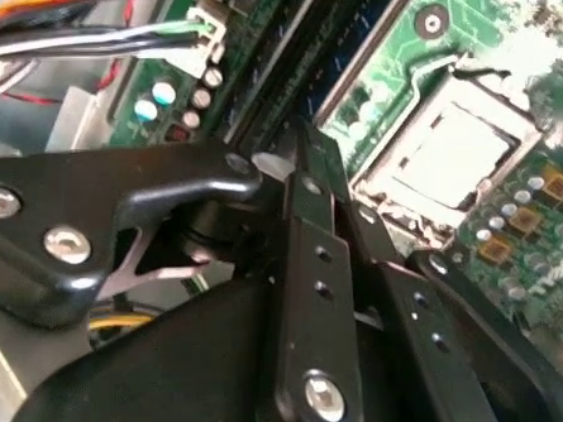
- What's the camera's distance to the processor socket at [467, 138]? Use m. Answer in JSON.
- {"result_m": 0.187}
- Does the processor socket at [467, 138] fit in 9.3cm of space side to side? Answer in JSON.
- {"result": true}
